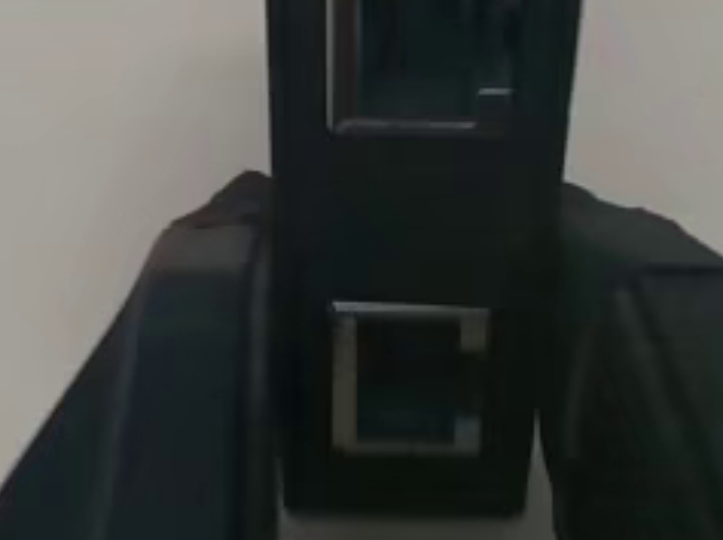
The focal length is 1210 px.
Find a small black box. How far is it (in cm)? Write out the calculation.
Position in the image: (428, 147)
Edge pixels: (269, 90), (568, 90)
Span in pixels = 568 - 269 = 299 px
True span ≈ 2.0 cm
Depth = focal length · true span / span in pixels = 1210 · 2.0 / 299 = 8.1 cm
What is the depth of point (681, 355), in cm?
6.7
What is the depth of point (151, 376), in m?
0.066
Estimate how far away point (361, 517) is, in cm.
9.0
